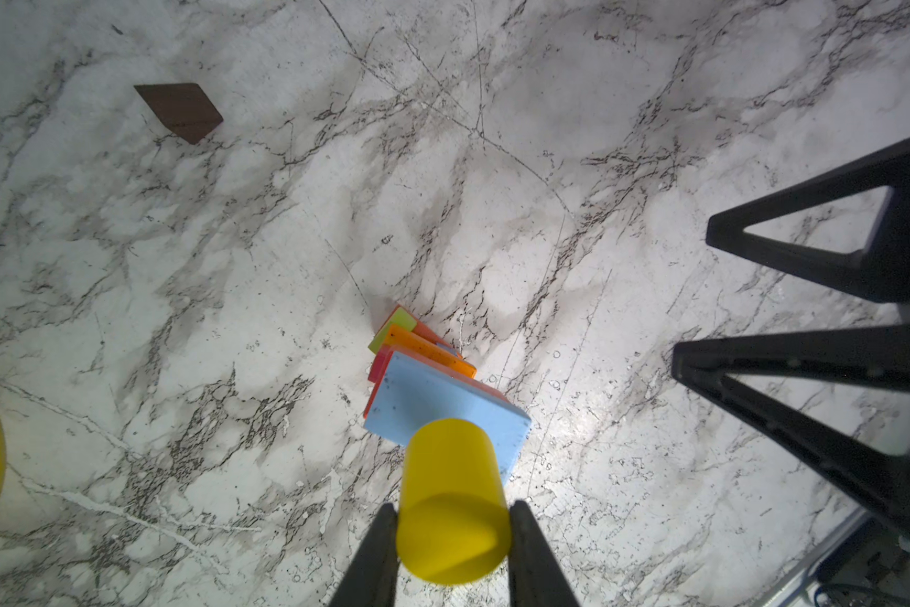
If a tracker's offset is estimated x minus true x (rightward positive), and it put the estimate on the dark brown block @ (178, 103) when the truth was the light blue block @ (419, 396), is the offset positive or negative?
Negative
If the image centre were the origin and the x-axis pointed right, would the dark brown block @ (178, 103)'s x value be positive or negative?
Negative
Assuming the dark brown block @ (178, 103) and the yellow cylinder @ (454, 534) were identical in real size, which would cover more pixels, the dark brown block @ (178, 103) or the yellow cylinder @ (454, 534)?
The yellow cylinder
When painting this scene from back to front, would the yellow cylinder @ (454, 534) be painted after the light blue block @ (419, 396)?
Yes
